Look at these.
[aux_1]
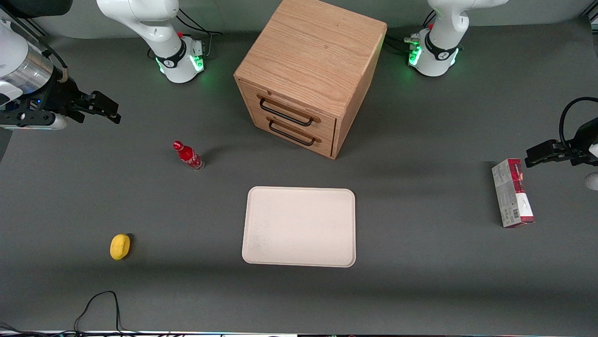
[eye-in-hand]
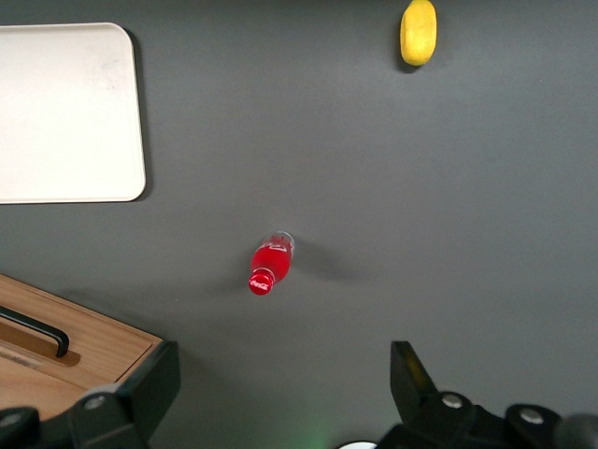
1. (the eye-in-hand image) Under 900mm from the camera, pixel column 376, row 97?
yes
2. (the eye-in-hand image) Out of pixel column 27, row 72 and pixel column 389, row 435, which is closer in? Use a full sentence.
In the depth comparison of pixel column 27, row 72 and pixel column 389, row 435, the closer one is pixel column 389, row 435.
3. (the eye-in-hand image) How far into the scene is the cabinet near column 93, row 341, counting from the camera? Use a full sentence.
Relative to the camera, the cabinet near column 93, row 341 sits at a depth of 560mm.
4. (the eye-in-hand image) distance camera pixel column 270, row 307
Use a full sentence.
The z-distance from the camera to pixel column 270, row 307 is 617mm.
